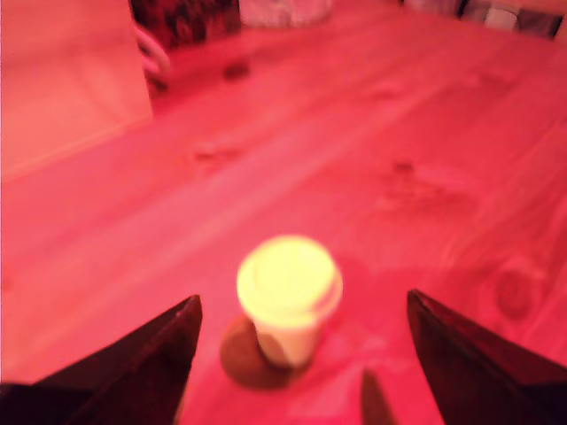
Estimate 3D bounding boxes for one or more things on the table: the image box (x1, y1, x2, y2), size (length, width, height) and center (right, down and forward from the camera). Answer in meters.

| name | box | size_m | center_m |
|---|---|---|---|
| white round container | [237, 236, 343, 367] | [0.033, 0.031, 0.045] | [0.002, 0.037, 0.146] |

